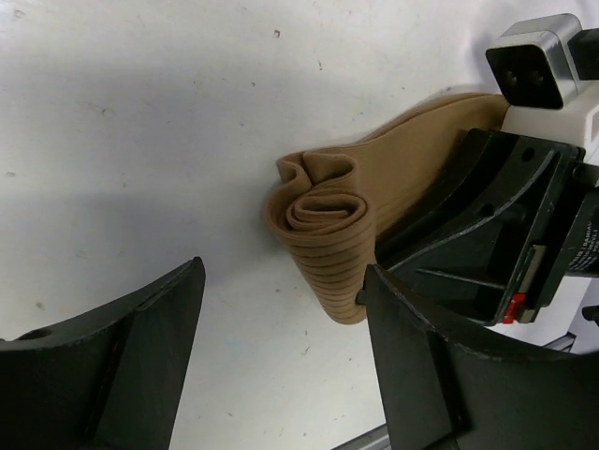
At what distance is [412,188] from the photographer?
22.3 centimetres

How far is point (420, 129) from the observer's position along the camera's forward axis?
213mm

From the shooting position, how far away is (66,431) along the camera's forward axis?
6.7 centimetres

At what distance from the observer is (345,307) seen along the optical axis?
0.637 feet

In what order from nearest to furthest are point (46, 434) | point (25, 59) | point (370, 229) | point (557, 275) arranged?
point (46, 434) < point (25, 59) < point (370, 229) < point (557, 275)

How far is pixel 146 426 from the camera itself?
0.312 feet

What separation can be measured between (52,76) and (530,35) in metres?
0.214

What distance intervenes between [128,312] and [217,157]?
84 millimetres

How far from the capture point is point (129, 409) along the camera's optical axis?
3.38 inches

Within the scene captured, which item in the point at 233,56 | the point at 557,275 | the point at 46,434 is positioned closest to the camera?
the point at 46,434

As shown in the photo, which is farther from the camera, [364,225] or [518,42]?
[518,42]

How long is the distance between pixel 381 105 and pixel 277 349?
0.152 metres

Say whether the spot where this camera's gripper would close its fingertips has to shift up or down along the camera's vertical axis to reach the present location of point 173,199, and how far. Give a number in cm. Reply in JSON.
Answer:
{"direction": "up", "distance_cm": 2.9}

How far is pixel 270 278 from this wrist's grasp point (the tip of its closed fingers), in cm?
5.0

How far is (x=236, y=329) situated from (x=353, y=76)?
0.144 m

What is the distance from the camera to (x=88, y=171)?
0.431ft

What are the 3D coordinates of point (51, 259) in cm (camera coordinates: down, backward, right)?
(1.2, -13.5, -9.1)

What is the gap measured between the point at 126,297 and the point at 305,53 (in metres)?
0.125

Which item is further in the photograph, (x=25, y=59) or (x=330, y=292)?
(x=330, y=292)

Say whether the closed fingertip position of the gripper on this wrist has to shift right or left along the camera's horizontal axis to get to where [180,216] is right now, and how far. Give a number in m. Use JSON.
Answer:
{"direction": "left", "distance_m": 0.045}

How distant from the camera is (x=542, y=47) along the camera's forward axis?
0.176 meters

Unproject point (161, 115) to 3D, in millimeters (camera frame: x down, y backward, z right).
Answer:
(-42, -139, -52)

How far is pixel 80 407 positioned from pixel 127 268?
92 mm

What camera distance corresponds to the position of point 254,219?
178 mm

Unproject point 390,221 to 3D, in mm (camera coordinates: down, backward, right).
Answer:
(-3, -221, 56)

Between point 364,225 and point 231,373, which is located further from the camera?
point 231,373

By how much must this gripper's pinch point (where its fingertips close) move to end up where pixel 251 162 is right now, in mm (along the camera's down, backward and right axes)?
(-47, -17, -15)
